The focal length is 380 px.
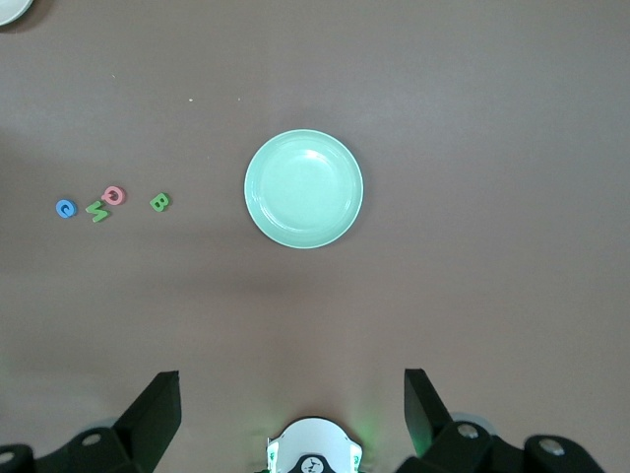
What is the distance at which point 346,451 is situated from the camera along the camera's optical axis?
0.720m

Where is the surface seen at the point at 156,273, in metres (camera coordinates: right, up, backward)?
(-0.298, -0.065, -0.701)

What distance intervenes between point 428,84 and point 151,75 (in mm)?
461

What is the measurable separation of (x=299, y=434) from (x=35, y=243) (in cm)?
60.6

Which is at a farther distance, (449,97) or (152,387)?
(449,97)

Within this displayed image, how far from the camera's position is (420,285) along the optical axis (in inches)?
27.14

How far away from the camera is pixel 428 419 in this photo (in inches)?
4.50

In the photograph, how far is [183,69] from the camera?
62.8 centimetres

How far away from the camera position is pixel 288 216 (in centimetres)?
66.5

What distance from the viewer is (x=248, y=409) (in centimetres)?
75.0

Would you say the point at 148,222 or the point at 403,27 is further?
the point at 148,222

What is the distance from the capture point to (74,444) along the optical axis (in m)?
0.102

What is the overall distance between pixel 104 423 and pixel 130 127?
23.04 inches

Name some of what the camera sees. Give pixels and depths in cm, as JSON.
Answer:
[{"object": "green plate", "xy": [303, 187], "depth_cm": 65.7}]

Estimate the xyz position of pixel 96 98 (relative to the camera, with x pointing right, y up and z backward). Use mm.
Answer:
(-375, 238, -642)

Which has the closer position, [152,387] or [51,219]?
[152,387]

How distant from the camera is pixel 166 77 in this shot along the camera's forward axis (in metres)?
0.632

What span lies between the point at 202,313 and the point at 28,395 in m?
0.411
